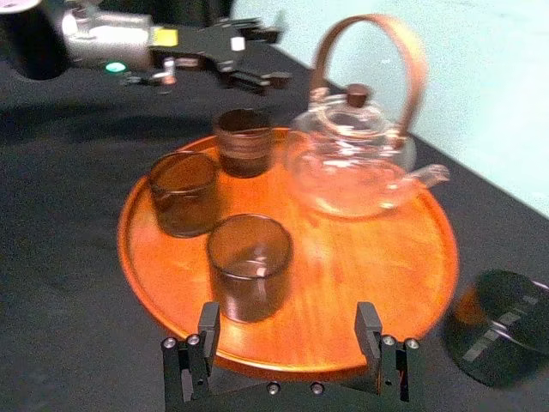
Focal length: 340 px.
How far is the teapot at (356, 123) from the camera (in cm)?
33.3
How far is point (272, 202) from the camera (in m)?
0.383
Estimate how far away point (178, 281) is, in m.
0.293
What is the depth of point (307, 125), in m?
0.361
